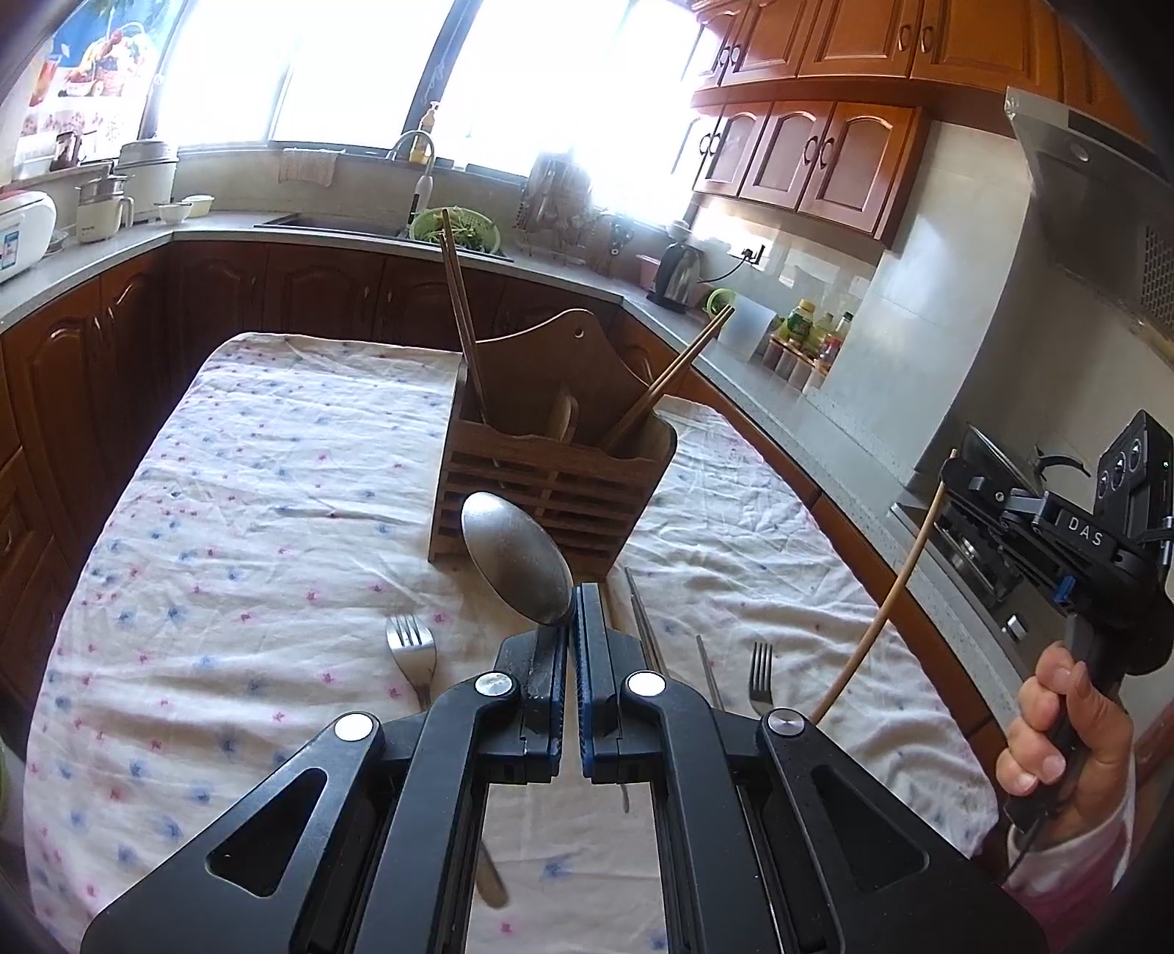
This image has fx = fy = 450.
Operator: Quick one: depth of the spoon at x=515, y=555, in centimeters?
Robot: Estimated at 10.1 cm.
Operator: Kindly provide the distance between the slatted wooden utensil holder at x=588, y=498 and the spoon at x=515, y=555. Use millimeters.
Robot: The distance is about 207 mm.
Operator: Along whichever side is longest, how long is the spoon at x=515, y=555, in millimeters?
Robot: Best guess, 37 mm.
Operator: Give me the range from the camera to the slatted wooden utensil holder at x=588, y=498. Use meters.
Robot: The depth is 0.306 m.
